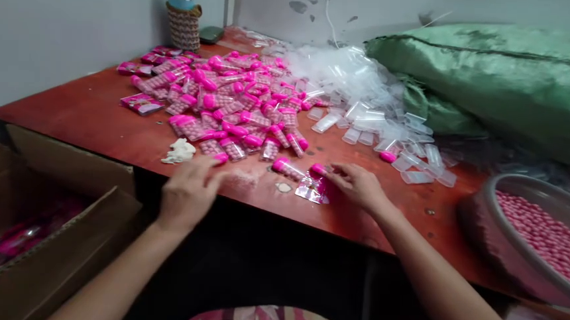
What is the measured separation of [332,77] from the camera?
0.565m

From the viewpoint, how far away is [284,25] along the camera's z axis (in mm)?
755

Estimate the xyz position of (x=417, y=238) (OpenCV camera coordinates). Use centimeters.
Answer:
(18.5, 14.1, 32.3)

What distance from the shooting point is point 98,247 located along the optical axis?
0.395m

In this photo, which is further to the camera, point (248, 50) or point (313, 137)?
point (248, 50)

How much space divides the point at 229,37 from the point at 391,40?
63.0cm

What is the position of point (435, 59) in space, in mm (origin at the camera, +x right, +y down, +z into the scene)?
(398, -349, 483)

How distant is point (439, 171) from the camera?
0.544 m

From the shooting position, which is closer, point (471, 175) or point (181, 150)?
point (181, 150)

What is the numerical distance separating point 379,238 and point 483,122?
525 millimetres

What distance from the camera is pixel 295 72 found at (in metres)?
0.619

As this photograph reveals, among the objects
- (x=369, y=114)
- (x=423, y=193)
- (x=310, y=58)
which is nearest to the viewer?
(x=423, y=193)

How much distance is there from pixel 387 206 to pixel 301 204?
14.6 centimetres

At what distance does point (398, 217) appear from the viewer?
33.6cm

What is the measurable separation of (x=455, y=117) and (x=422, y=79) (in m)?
0.158

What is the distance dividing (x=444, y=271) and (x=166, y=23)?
0.904 meters

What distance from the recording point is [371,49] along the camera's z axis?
22.84 inches

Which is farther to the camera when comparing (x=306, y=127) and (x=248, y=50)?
(x=248, y=50)

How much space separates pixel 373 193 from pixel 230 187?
0.244 metres

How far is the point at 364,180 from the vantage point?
0.364 m

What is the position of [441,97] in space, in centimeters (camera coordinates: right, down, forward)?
(42.2, -22.2, 51.9)

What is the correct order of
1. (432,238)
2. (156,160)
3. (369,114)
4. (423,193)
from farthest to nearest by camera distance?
1. (369,114)
2. (423,193)
3. (432,238)
4. (156,160)

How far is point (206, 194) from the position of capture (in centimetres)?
30.5
